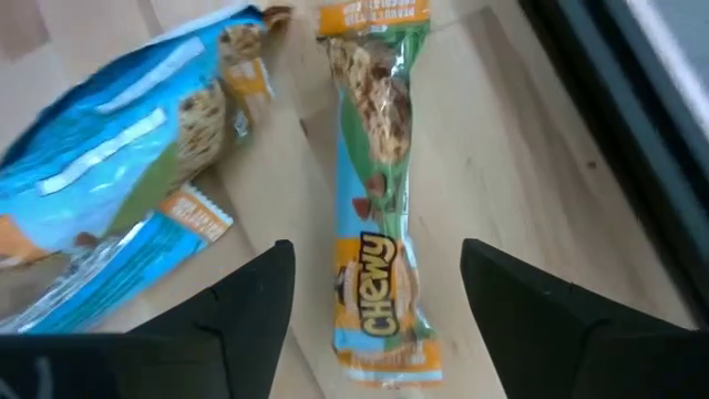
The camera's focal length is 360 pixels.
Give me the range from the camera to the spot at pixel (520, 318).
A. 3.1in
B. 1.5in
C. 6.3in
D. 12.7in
A. 3.1in
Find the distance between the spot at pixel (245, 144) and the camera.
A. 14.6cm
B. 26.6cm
A. 14.6cm
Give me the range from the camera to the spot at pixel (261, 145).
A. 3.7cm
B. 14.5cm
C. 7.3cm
B. 14.5cm
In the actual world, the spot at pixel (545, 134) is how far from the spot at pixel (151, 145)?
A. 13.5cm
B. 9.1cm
A. 13.5cm
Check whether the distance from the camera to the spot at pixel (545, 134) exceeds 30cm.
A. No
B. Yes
A. No
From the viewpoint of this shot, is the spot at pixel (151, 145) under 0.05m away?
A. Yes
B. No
B. No
